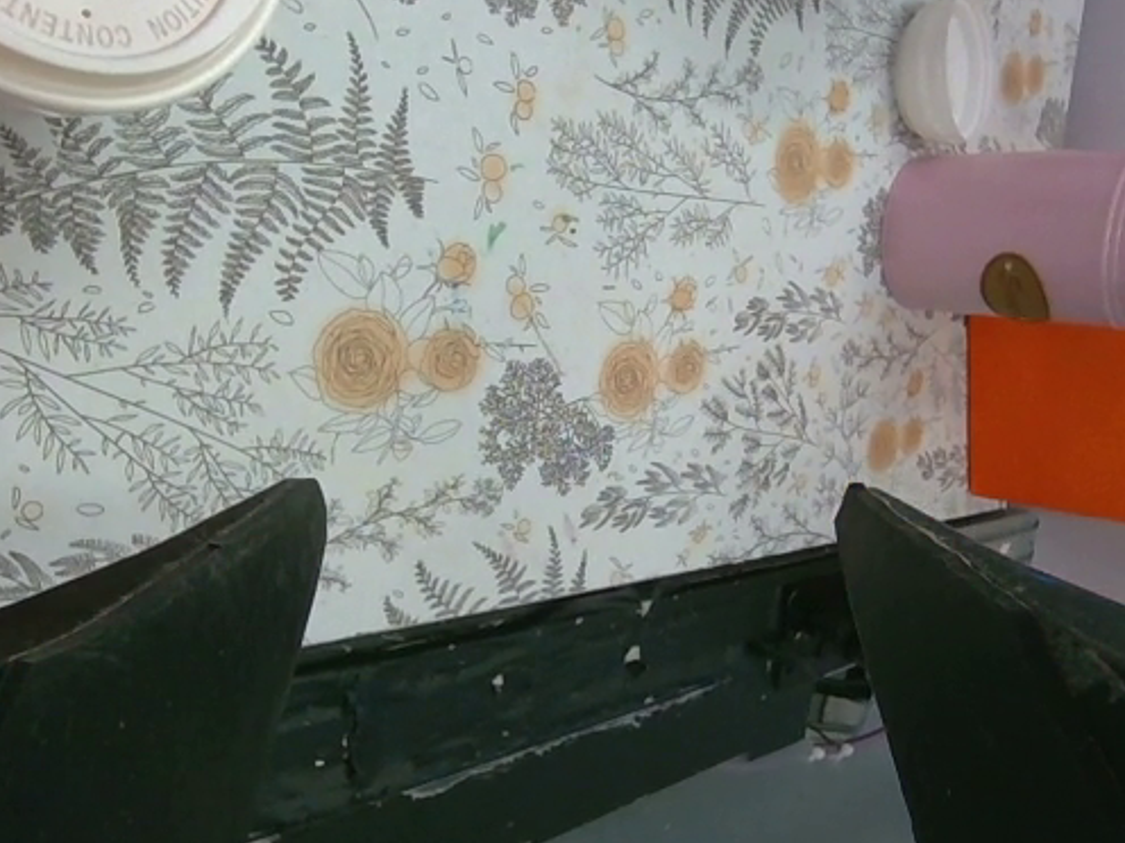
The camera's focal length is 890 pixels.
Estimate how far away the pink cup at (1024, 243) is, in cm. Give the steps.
Actual span ≈ 10.0 cm
Edge pixels: (1018, 316), (1032, 151)
Apparent span = √((1032 - 1018)² + (316 - 151)²) = 166 px
Depth = focal length · actual span / apparent span = 890 · 10.0 / 166 = 53.6 cm
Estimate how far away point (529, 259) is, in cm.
39.2
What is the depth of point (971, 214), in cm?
53.8
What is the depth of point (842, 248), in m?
0.553
